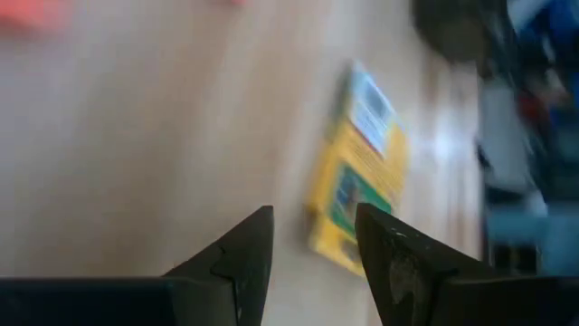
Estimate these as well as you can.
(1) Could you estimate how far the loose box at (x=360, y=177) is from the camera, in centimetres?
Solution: It's roughly 17.6 cm from the lens.
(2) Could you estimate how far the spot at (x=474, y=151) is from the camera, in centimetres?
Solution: It's roughly 37.4 cm from the lens.
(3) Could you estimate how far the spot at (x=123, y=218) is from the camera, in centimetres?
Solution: It's roughly 9.3 cm from the lens.
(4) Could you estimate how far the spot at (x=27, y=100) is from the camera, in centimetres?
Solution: It's roughly 8.0 cm from the lens.
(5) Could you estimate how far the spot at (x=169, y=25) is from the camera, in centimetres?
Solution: It's roughly 11.0 cm from the lens.
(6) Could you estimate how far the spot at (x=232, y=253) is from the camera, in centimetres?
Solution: It's roughly 6.8 cm from the lens.
